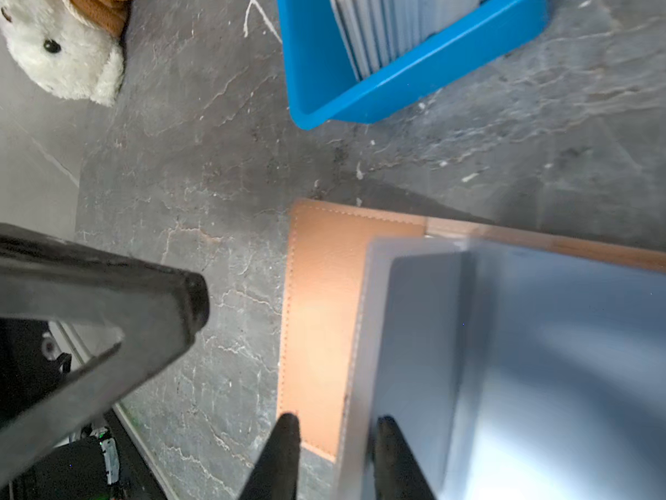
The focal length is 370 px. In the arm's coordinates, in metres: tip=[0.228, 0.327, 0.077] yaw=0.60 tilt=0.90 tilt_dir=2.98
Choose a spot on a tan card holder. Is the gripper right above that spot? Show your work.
Tan card holder: at (332, 232)
Spot straight below the gripper: (447, 374)
Error right in the image ≈ -0.053 m
Error up in the image ≈ 0.053 m
Image right, in the arm's axes = (cos(yaw), sin(yaw)) = (cos(0.60), sin(0.60)) = (0.825, 0.565)
Image up, in the arm's axes = (-sin(yaw), cos(yaw)) = (-0.565, 0.825)
Move = error right × image right + error up × image up = -0.053 × (0.825, 0.565) + 0.053 × (-0.565, 0.825) = (-0.074, 0.014) m
New position = tip + move = (0.228, 0.327) + (-0.074, 0.014) = (0.154, 0.341) m
Distance to move = √((-0.074)² + 0.014²) = 0.075 m
Lined up (within 0.02 m)? 0.075 ≥ 0.02, so no
